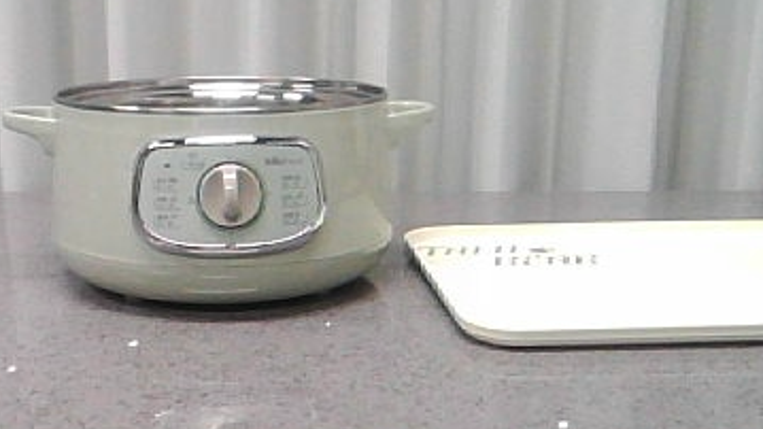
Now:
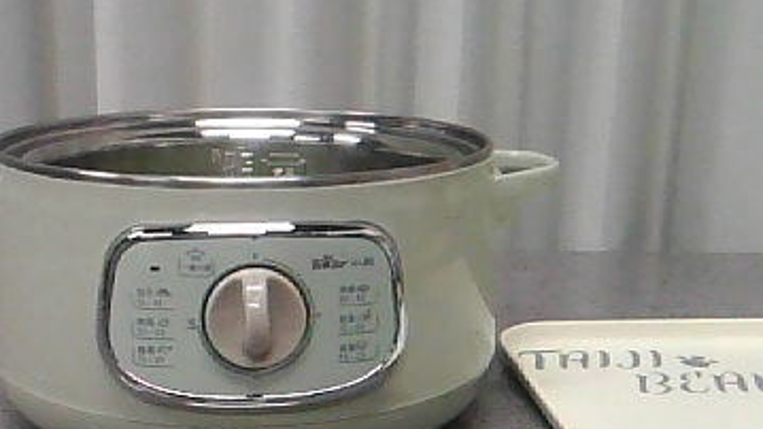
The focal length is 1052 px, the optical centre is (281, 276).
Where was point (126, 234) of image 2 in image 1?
[148, 145]
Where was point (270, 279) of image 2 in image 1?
[239, 170]
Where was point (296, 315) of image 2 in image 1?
[255, 193]
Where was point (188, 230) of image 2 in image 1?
[187, 141]
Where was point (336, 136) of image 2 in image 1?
[285, 95]
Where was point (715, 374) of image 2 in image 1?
[549, 256]
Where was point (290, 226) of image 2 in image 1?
[252, 138]
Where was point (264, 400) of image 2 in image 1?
[236, 248]
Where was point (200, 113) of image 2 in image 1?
[192, 80]
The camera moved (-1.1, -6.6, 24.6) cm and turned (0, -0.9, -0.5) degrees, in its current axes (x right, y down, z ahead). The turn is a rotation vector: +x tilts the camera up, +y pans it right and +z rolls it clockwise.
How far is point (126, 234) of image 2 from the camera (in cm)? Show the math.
Same point in image 1: (148, 145)
Lens distortion: small
With the camera's turn undone = (148, 145) rotated by (0, 0.9, 0.5) degrees = (166, 144)
Disparity in y = 144 - 234 = -90 px
Pixels from centre = 144 - 276 = -132 px
Depth = (focal length * move down - pixels from centre * move ahead) / disparity = (1052 * (-6.6) - (-132) * 24.6) / (-90) = (-6943.2 - (-3247.2)) / (-90) = -3696 / (-90) = 41.1 cm
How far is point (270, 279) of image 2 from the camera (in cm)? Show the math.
Same point in image 1: (239, 170)
Lens distortion: small
With the camera's turn undone = (239, 170) rotated by (0, 0.9, 0.5) degrees = (256, 170)
Disparity in y = 170 - 279 = -109 px
Pixels from centre = 170 - 276 = -106 px
Depth = (focal length * move down - pixels from centre * move ahead) / disparity = (1052 * (-6.6) - (-106) * 24.6) / (-109) = (-6943.2 - (-2607.6)) / (-109) = -4335.6 / (-109) = 39.8 cm
